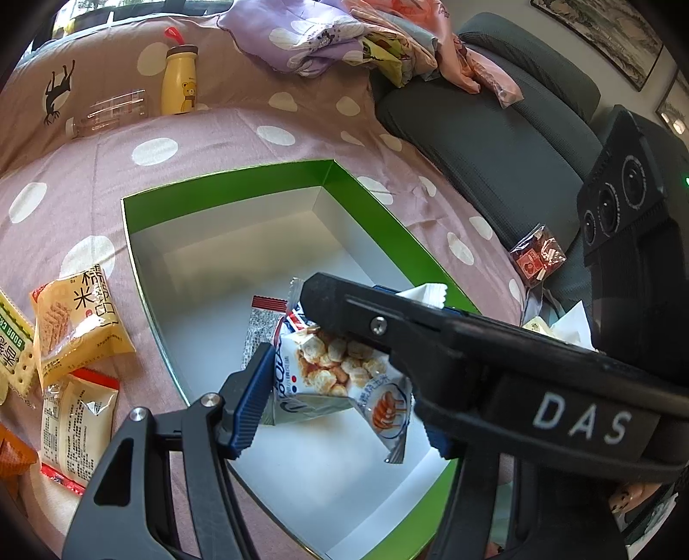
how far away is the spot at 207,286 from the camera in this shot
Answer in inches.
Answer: 7.6 in
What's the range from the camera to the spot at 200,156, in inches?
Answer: 10.8 in
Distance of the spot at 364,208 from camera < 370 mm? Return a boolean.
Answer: true
